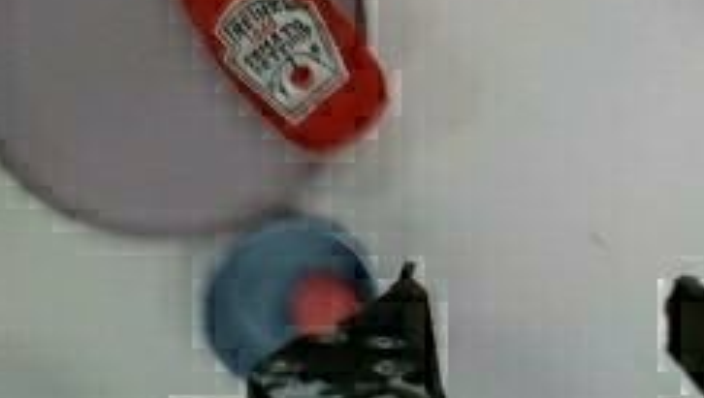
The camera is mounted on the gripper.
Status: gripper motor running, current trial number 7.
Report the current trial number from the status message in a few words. Trial number 7.
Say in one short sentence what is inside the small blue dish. A round pinkish-red object is in the blue dish.
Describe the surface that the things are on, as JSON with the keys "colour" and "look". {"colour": "whitish grey", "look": "plain and flat"}
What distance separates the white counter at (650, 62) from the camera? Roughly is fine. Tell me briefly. Around 54 cm.
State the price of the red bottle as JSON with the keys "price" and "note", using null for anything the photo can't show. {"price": null, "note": "The photo doesn't show what the bottle cost, so I can't tell."}
